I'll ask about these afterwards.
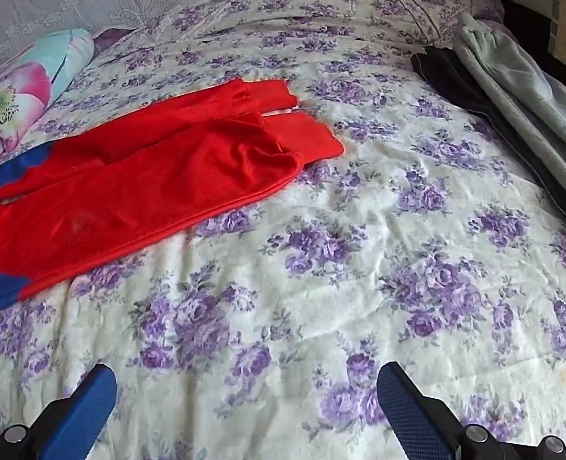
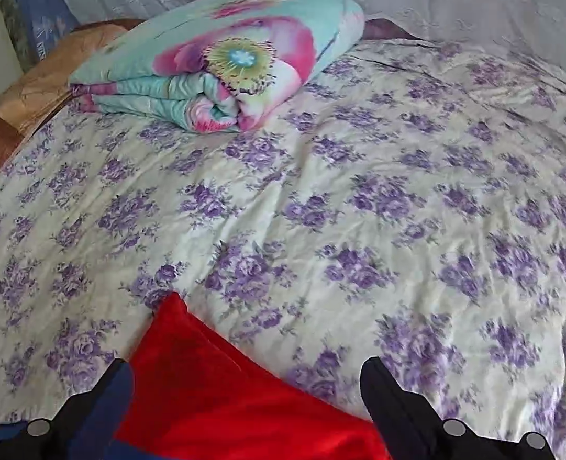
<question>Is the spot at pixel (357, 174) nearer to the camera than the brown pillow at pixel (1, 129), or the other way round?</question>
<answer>The spot at pixel (357, 174) is nearer.</answer>
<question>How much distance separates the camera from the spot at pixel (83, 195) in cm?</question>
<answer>Roughly 35.3 centimeters.</answer>
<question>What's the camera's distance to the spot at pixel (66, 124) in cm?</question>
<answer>It's roughly 48.4 centimeters from the lens.</answer>
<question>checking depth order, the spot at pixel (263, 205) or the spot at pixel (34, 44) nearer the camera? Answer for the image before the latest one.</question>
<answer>The spot at pixel (263, 205) is in front.</answer>
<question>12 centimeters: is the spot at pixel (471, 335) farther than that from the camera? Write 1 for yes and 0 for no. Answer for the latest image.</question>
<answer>1</answer>
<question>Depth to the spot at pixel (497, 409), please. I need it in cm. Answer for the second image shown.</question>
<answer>Roughly 18.3 centimeters from the viewpoint.</answer>
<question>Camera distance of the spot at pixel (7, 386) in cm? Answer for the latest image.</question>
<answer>Around 19.3 centimeters.</answer>
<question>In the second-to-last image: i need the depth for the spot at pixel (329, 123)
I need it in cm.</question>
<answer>I'd say 32.6 centimeters.</answer>
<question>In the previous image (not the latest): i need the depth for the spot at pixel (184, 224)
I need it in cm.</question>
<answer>Looks like 23.6 centimeters.</answer>
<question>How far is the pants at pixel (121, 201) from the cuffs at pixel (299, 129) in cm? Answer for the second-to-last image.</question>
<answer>17.7 centimeters</answer>
